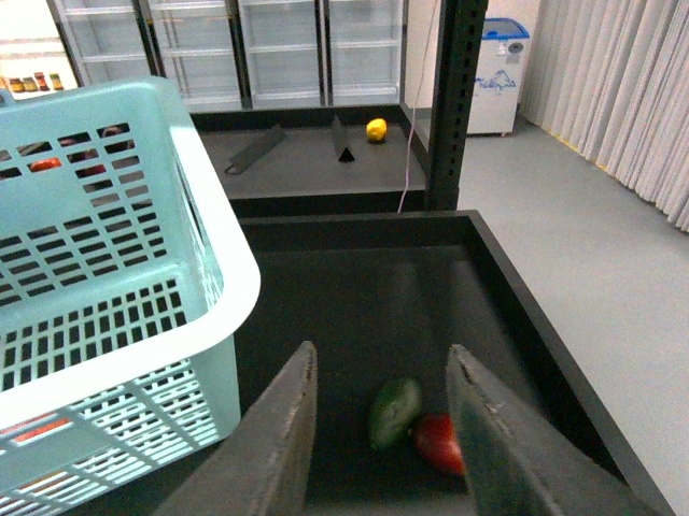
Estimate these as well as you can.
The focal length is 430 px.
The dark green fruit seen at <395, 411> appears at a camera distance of 19.7 inches.
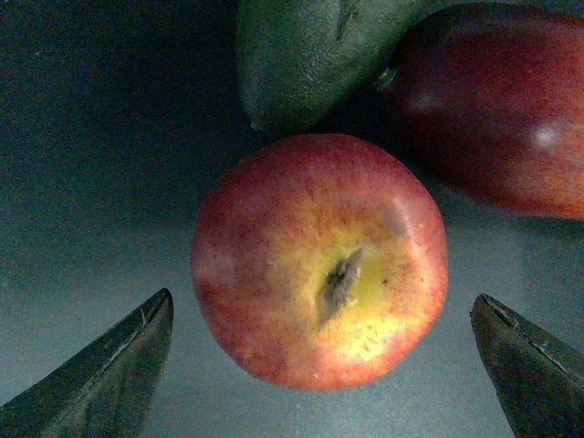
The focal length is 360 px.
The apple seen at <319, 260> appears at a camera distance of 3.2 inches.
